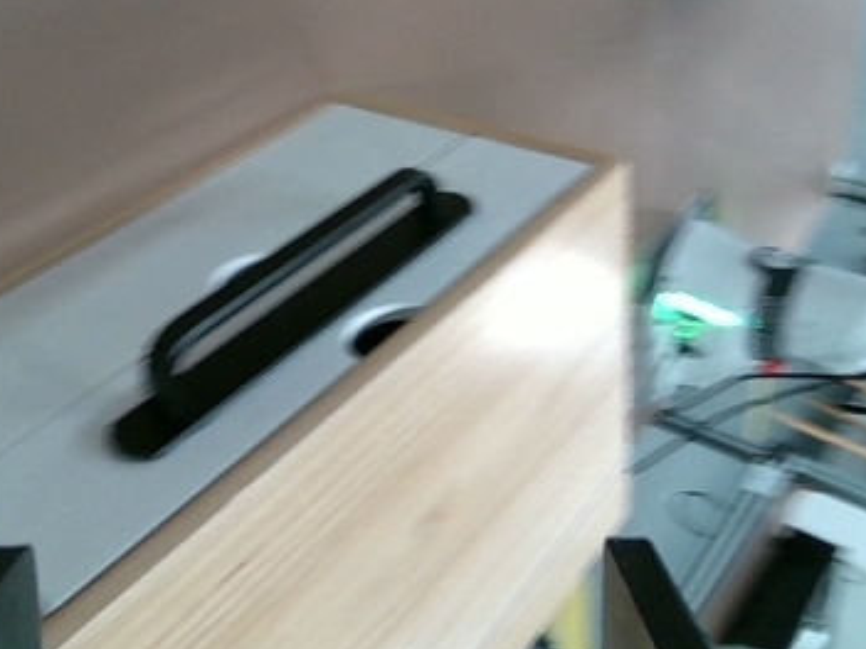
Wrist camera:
Which way should you move, and how far in each direction, so you point directly at the handle at pixel <287, 297>, in m? 0.031 left; 0.001 up
How far ahead along the tool axis is the handle at pixel <287, 297> from the TCP, in m? 0.234
